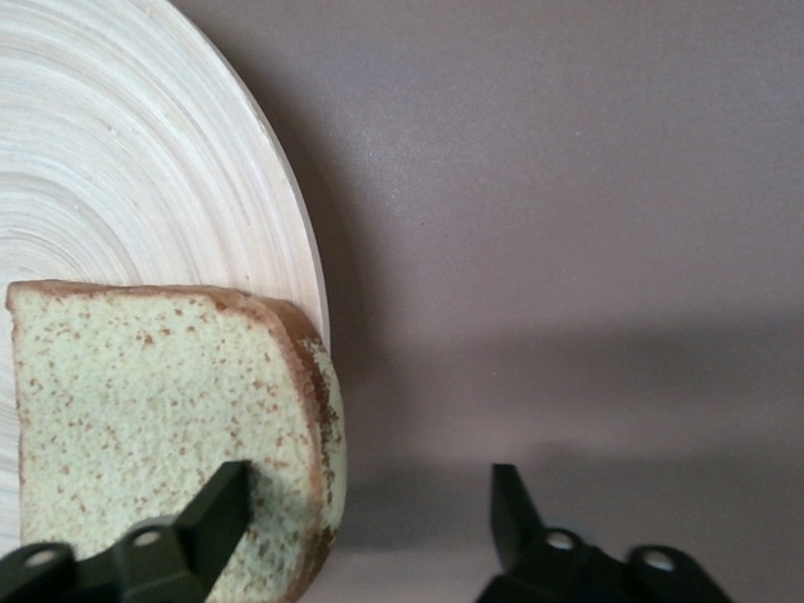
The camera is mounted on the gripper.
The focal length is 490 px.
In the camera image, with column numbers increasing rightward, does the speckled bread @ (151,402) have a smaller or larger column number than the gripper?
Smaller
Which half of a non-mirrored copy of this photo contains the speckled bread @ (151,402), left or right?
Left
